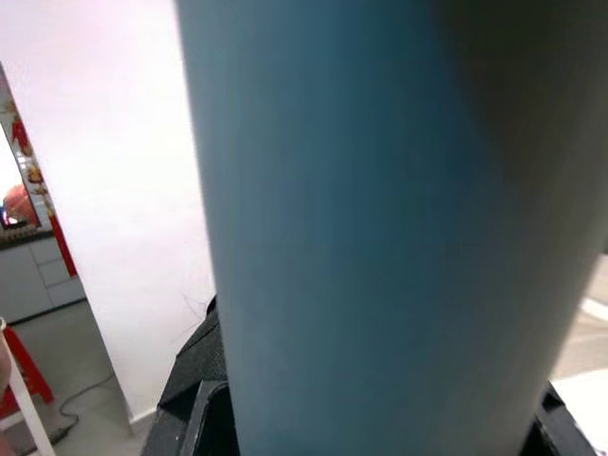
Can you see whether point (x=223, y=408) or point (x=469, y=46) is farther from the camera?
a) point (x=223, y=408)
b) point (x=469, y=46)
a) point (x=223, y=408)
Please report the distance between the lens and point (x=415, y=262).
a) 43mm
b) 23mm
a) 43mm
From this vantage point, how far off is point (x=353, y=23)?
a) 163mm
b) 76mm
c) 17mm
d) 36mm
d) 36mm
What's the distance from my viewpoint to point (x=216, y=22)?
a) 69mm
b) 41mm
b) 41mm
Could you estimate how far point (x=313, y=365) is from the camera?
a) 53mm
b) 30mm
a) 53mm
I need the actual distance from point (x=223, y=408) to point (x=313, y=365), not the on-screen one.
22mm
Please report the distance between the lens and point (x=540, y=251).
a) 27mm
b) 45mm
b) 45mm
